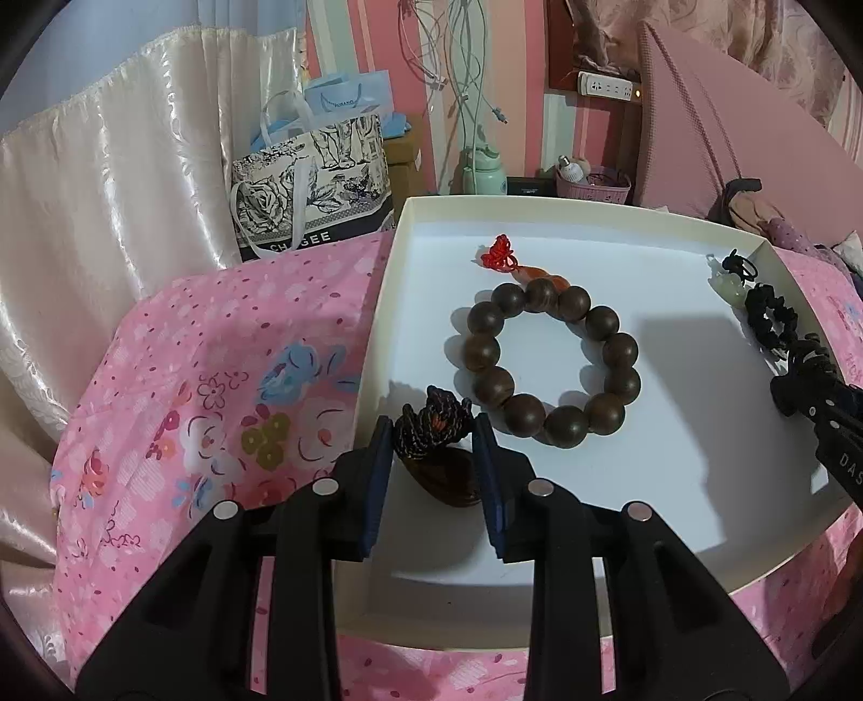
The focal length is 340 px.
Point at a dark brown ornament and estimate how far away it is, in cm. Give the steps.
Position in the image: (522, 410)
Opposite edges: (524, 393), (524, 437)
Span in the image = 437 − 393 = 44 px
Real span ≈ 1.9 cm
Depth = focal length × real span ÷ span in the image = 340 × 1.9 ÷ 44 = 14.7 cm
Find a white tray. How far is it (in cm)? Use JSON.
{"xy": [705, 448], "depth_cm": 12.4}
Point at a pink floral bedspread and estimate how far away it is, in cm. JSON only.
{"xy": [223, 387], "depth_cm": 16.4}
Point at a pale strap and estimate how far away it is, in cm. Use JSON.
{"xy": [303, 164], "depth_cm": 36.5}
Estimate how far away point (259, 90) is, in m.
0.498
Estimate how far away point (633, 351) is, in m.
0.146
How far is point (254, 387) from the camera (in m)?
0.159
